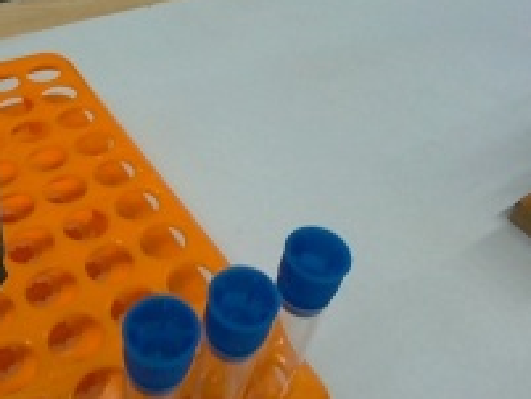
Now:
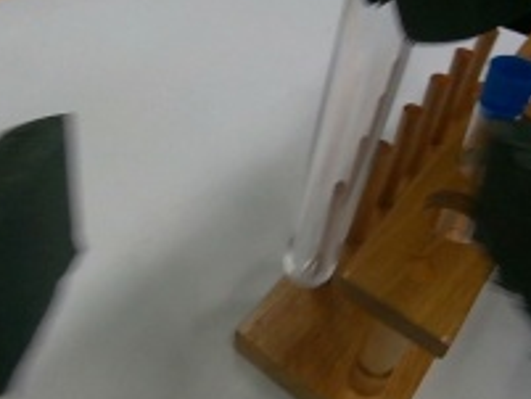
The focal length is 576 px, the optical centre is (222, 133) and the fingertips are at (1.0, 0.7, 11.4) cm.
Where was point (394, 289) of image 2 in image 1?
out of view
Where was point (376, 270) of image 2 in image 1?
out of view
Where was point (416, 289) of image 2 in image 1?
out of view
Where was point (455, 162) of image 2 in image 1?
out of view
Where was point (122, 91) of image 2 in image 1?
[399, 52]
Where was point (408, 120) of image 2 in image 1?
out of view
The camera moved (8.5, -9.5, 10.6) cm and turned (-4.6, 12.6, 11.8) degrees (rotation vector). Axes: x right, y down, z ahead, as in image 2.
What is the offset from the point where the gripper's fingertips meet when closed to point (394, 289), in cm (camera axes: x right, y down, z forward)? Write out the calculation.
Match in image 1: out of view, so can't triangulate
Estimated depth ≈ 16.7 cm
Right of the camera = (x − centre x) × depth / focal length = (394 − 222) × 16.7 / 576 = 5.0 cm
Down from the camera = (y − centre y) × depth / focal length = (289 − 133) × 16.7 / 576 = 4.5 cm
From the fingertips = (right, down, depth) − fingertips = (5.0, 4.5, 16.7) − (1.0, 0.7, 11.4) = (4.0, 3.8, 5.3) cm
Between the fingers? no
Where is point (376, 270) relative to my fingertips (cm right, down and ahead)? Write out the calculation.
Match in image 1: out of view, so can't triangulate
Estimated depth ≈ 17.1 cm
Right of the camera = (x − centre x) × depth / focal length = (376 − 222) × 17.1 / 576 = 4.6 cm
Down from the camera = (y − centre y) × depth / focal length = (270 − 133) × 17.1 / 576 = 4.1 cm
From the fingertips = (right, down, depth) − fingertips = (4.6, 4.1, 17.1) − (1.0, 0.7, 11.4) = (3.6, 3.4, 5.7) cm
Between the fingers? no
